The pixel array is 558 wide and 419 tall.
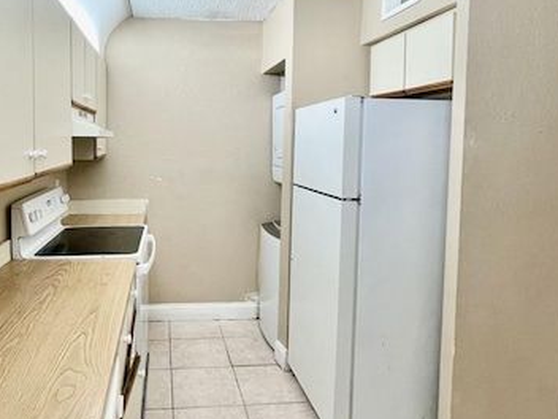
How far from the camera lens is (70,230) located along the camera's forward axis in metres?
2.39

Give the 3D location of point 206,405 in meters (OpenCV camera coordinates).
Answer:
(-0.45, 1.13, 2.48)

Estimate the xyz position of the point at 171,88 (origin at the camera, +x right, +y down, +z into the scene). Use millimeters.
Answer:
(-926, -1044, 3238)

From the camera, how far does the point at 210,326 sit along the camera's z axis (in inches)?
138

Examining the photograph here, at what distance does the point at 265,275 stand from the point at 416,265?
1.40 metres

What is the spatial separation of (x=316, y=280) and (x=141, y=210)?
165 cm

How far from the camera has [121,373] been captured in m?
1.23

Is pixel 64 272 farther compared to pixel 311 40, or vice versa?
pixel 311 40

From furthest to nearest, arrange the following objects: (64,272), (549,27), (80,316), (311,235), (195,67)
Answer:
(195,67) → (311,235) → (549,27) → (64,272) → (80,316)

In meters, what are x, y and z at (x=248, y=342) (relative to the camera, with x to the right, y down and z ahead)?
(-0.28, 1.01, 3.30)

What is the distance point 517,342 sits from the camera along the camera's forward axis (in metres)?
2.18

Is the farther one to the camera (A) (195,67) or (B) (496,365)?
(A) (195,67)

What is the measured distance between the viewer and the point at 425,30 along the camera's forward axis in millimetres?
2171

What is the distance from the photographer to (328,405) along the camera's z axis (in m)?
2.29

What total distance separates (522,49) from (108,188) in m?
2.84

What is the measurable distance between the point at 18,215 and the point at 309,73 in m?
1.96

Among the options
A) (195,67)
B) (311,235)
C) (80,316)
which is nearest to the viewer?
(80,316)

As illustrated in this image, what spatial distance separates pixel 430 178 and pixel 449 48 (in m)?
0.62

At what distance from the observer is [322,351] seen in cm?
235

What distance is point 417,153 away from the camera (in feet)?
6.85

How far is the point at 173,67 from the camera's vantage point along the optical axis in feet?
10.5

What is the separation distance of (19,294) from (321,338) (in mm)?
1556

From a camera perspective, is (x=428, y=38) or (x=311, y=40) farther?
(x=311, y=40)
